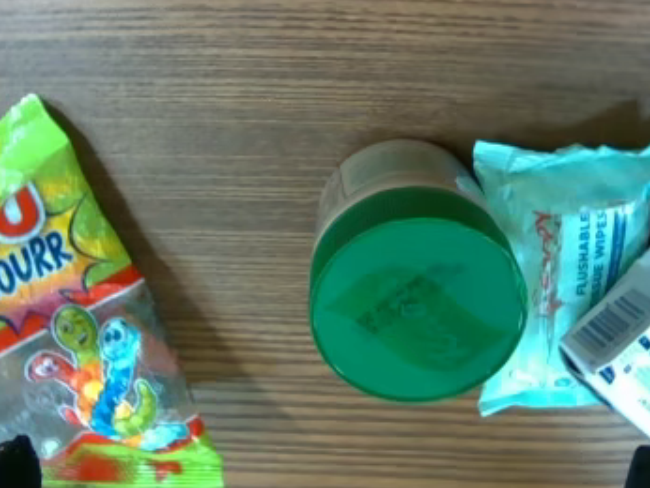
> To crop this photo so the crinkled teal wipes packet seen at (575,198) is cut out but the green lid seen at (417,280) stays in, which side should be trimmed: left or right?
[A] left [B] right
[B]
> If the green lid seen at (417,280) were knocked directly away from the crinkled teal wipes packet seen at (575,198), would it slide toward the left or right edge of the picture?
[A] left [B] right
[A]
